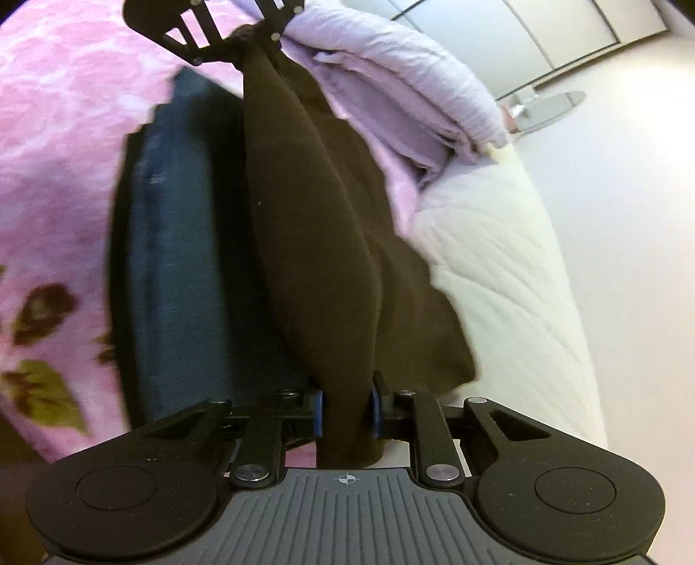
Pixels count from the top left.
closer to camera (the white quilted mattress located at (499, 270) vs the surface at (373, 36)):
white quilted mattress located at (499, 270)
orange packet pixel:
Not found.
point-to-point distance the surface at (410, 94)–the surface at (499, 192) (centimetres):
29.8
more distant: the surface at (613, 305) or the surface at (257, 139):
surface at (613, 305)
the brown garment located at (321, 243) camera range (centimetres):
11.7
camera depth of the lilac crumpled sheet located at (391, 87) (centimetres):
60.6
